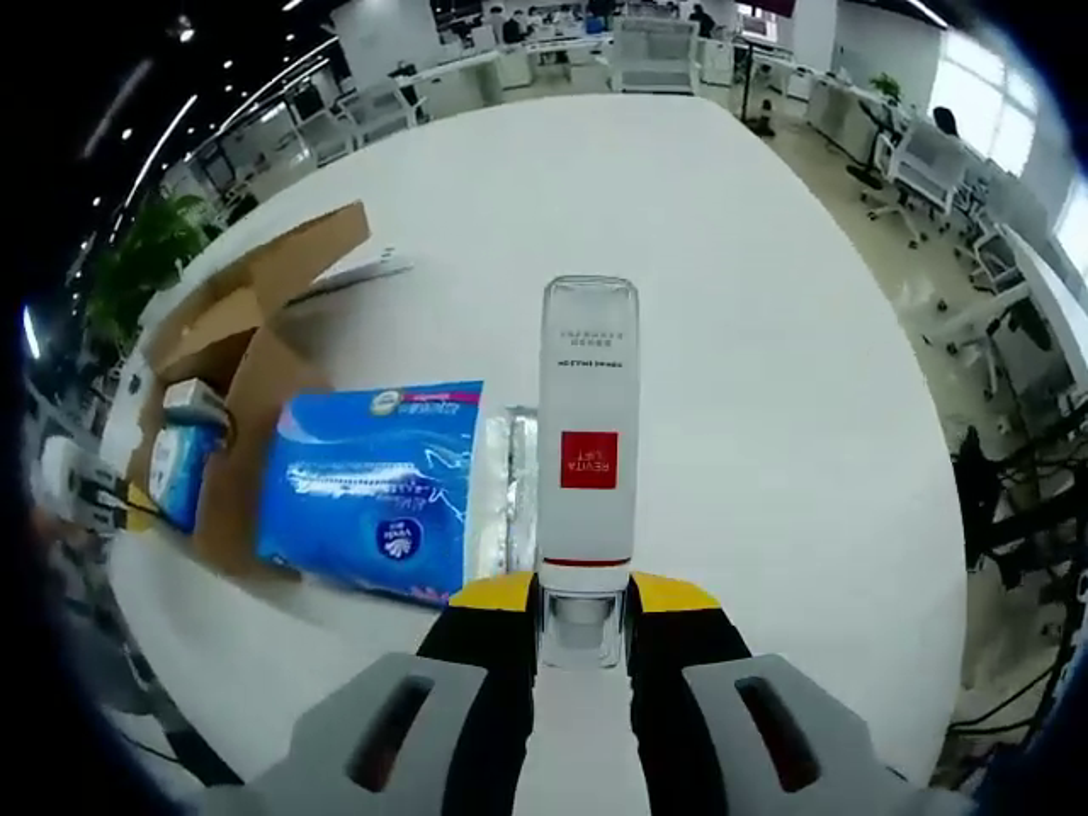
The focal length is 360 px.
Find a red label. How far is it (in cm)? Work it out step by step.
Position in the image: (587, 451)
Edge pixels: (589, 432), (589, 488)
Span in the image = 488 − 432 = 56 px
Real span ≈ 1.5 cm
Distance = focal length × real span ÷ span in the image = 360 × 1.5 ÷ 56 = 9.6 cm
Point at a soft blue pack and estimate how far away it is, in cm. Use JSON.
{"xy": [364, 493], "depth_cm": 12.5}
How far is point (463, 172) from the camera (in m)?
0.393
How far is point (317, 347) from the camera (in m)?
0.271
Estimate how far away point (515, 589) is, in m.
0.090
